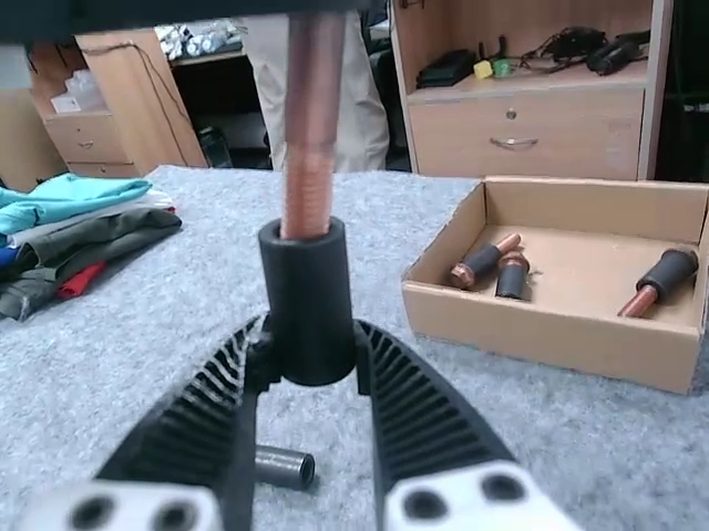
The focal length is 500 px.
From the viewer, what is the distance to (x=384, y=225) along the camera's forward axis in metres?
0.447

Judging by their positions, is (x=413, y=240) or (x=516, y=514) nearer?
(x=516, y=514)

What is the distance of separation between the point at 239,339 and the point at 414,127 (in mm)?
969

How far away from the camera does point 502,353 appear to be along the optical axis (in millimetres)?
284

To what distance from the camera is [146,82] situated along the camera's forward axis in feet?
4.915

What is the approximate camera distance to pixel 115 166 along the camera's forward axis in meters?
1.615

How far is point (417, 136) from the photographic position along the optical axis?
3.415 ft

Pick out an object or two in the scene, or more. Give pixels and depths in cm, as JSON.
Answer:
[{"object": "spare sleeve", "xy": [283, 468], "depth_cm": 24.9}, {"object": "black sleeve", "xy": [307, 300], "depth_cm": 11.6}]

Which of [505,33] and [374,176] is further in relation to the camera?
[505,33]

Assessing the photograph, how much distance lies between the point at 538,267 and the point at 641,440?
14.2 cm

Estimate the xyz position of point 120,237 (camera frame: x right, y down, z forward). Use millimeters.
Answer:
(-224, -20, 494)

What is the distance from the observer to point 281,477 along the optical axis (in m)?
0.247

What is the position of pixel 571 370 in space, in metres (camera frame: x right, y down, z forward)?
(0.117, 0.059, 0.266)

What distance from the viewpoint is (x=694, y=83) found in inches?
39.94

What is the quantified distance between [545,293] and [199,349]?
234 millimetres

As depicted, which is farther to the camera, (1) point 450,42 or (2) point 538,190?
(1) point 450,42

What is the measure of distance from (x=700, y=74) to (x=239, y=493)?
4.048 ft

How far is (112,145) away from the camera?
1.559m
